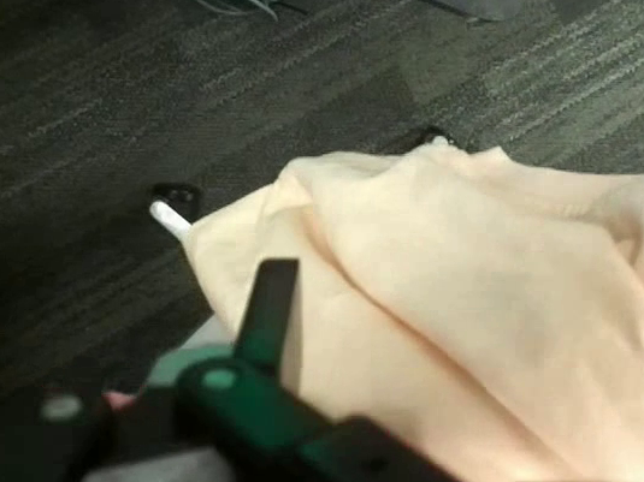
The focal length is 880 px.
<question>I want to know how far the spot at (x=164, y=23) is from the camera. I need it in meters. Reply in plain English.</question>
<answer>1.21 meters.</answer>
<question>what is distance of the spot at (x=205, y=21) to the camera
I need it in meters. Reply in plain English.</question>
<answer>1.22 meters from the camera.</answer>
<question>is there a soft peach cloth here
(Y/N)</question>
<answer>Y</answer>
